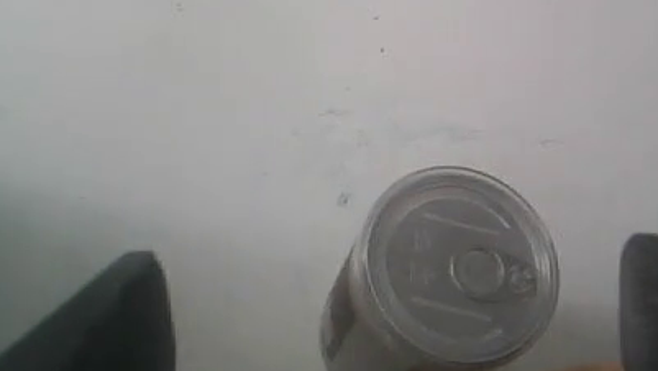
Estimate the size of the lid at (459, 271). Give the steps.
Real span ≈ 7.3 cm
Edge pixels: (459, 168), (459, 361)
Span in pixels = 361 − 168 = 193 px
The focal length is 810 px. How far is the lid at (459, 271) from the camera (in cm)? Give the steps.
Depth = focal length × real span ÷ span in pixels = 810 × 7.3 ÷ 193 = 30.6 cm
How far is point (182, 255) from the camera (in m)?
0.399
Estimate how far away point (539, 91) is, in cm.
48.8
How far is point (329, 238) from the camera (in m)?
0.417
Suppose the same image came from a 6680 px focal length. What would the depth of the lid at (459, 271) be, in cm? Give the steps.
Depth = focal length × real span ÷ span in pixels = 6680 × 7.3 ÷ 193 = 252.7 cm
